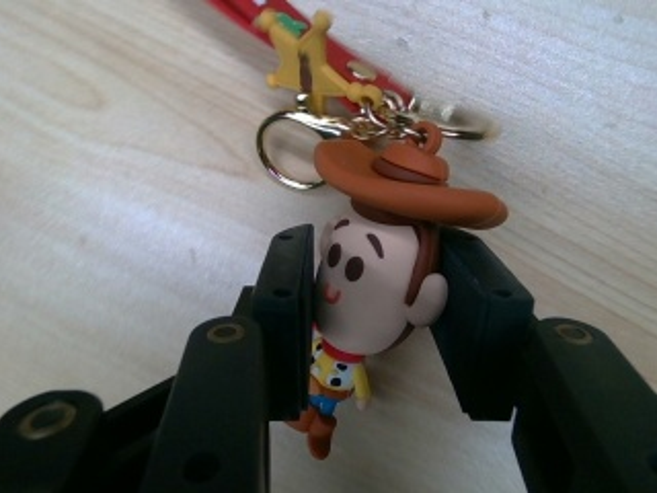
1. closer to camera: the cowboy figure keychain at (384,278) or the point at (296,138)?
Pretty sure it's the cowboy figure keychain at (384,278).
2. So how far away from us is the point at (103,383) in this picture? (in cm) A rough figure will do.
Close to 14cm.
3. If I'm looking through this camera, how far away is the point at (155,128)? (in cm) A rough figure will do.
Roughly 13cm.
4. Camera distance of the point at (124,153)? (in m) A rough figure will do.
It's about 0.13m away.
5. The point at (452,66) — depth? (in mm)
About 117mm.
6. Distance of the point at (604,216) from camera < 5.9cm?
Nope.
